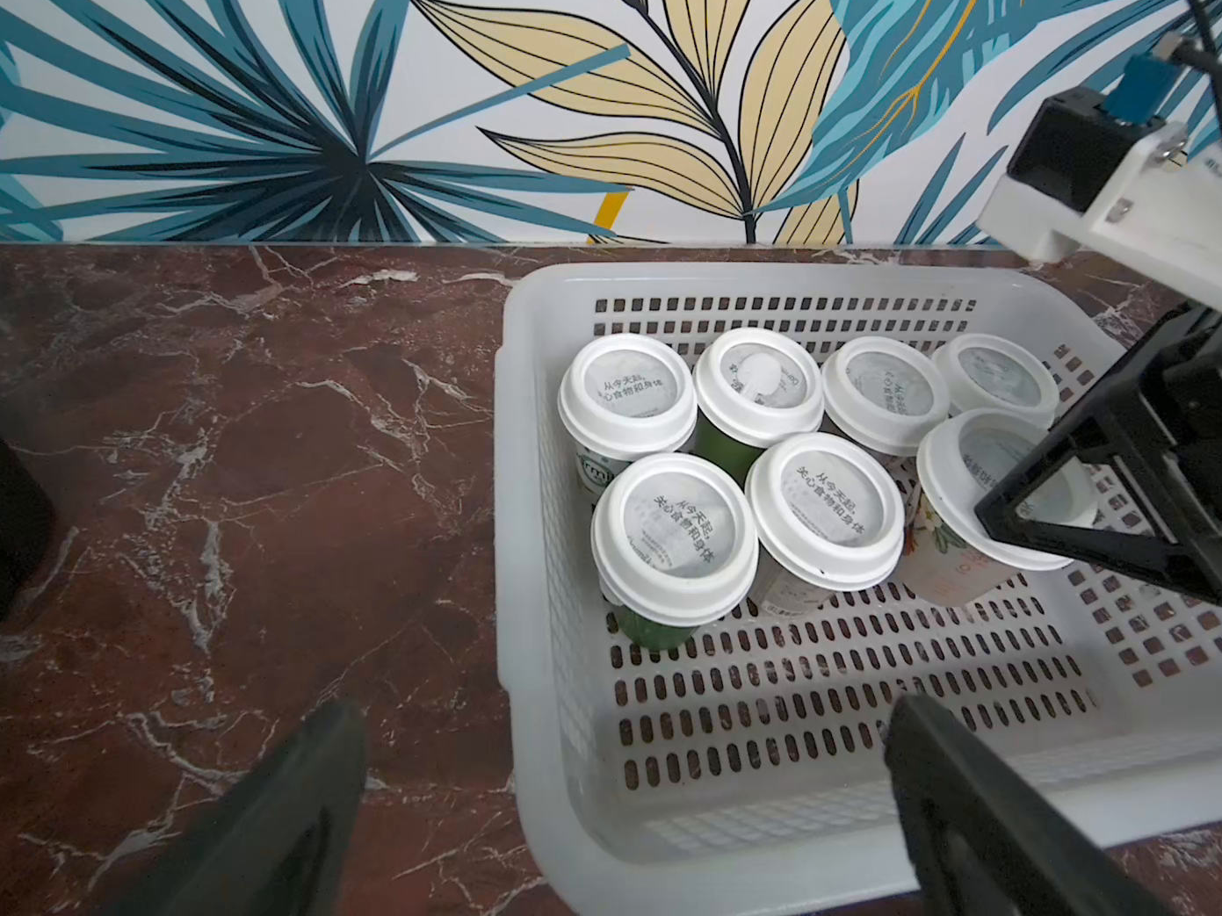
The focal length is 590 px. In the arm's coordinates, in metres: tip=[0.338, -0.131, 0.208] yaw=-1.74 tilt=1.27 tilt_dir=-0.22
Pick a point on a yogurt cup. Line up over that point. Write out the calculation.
Yogurt cup: at (628, 394)
Where the gripper would land: (567, 845)
Gap right in the image ≈ 0.020 m
Gap up in the image ≈ 0.181 m
Image right, in the arm's axes = (cos(yaw), sin(yaw)) = (cos(-1.74), sin(-1.74)) = (-0.168, -0.986)
Image up, in the arm's axes = (-sin(yaw), cos(yaw)) = (0.986, -0.168)
Move = gap right × image right + gap up × image up = 0.020 × (-0.168, -0.986) + 0.181 × (0.986, -0.168) = (0.175, -0.050) m
New position = tip + move = (0.338, -0.131) + (0.175, -0.050) = (0.513, -0.181) m
Length of the move = √(0.175² + (-0.050)²) = 0.182 m
Lined up already (within 0.02 m)? 0.182 ≥ 0.02, so no
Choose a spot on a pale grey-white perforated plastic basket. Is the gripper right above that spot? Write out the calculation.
Pale grey-white perforated plastic basket: at (698, 760)
Where the gripper would land: (567, 845)
Gap right in the image ≈ 0.066 m
Gap up in the image ≈ 0.048 m
Image right, in the arm's axes = (cos(yaw), sin(yaw)) = (cos(-1.74), sin(-1.74)) = (-0.168, -0.986)
Image up, in the arm's axes = (-sin(yaw), cos(yaw)) = (0.986, -0.168)
Move = gap right × image right + gap up × image up = 0.066 × (-0.168, -0.986) + 0.048 × (0.986, -0.168) = (0.036, -0.073) m
New position = tip + move = (0.338, -0.131) + (0.036, -0.073) = (0.374, -0.204) m
Length of the move = √(0.036² + (-0.073)²) = 0.081 m
Lined up (within 0.02 m)? 0.081 ≥ 0.02, so no
